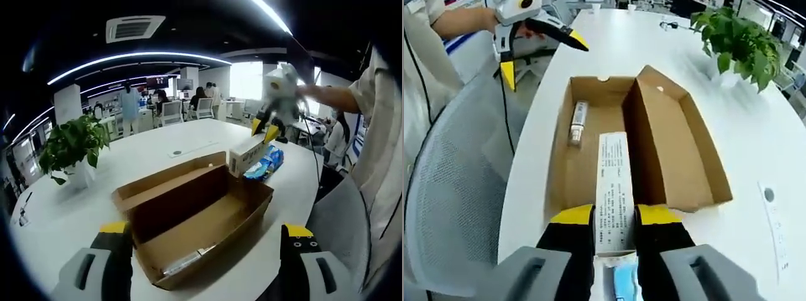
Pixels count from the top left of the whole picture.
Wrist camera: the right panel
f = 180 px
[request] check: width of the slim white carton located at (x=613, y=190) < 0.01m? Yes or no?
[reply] no
